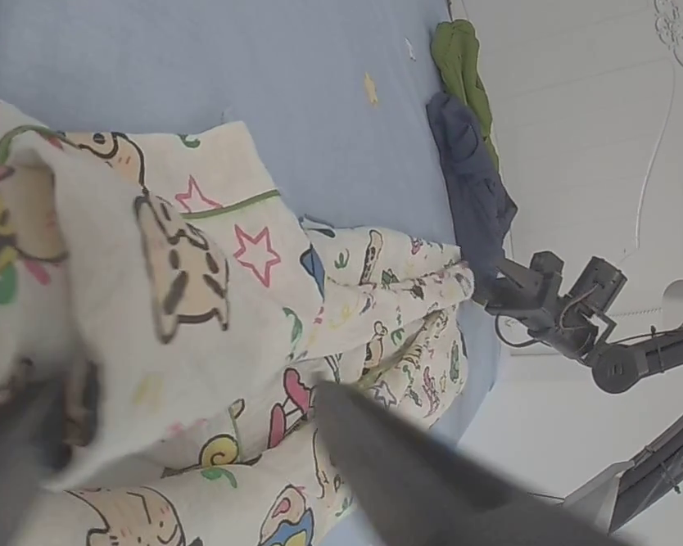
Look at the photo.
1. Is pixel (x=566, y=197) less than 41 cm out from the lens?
No.
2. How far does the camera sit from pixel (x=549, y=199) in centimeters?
~101.1 cm.
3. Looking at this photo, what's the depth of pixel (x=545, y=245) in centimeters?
~102.5 cm.
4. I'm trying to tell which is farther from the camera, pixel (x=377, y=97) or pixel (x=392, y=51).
Pixel (x=392, y=51).
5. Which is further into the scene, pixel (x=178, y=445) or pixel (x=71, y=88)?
Pixel (x=178, y=445).
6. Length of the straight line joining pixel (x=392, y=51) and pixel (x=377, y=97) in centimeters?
~12.7 cm.
